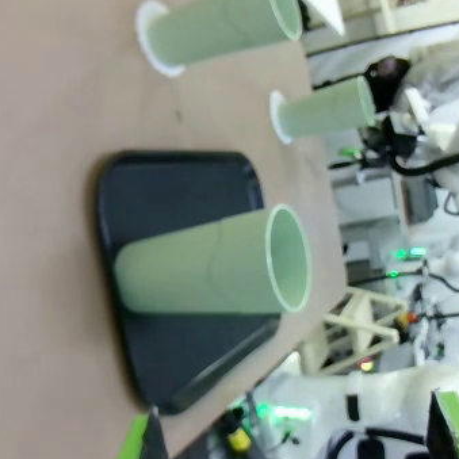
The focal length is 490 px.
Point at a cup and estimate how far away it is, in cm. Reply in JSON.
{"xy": [243, 264], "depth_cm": 36.5}
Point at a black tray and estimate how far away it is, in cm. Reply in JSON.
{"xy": [152, 194], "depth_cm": 50.4}
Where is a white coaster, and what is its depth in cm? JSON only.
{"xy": [152, 8], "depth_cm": 54.1}
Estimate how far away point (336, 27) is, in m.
1.441
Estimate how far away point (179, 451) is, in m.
0.475
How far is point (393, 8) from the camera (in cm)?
348.7
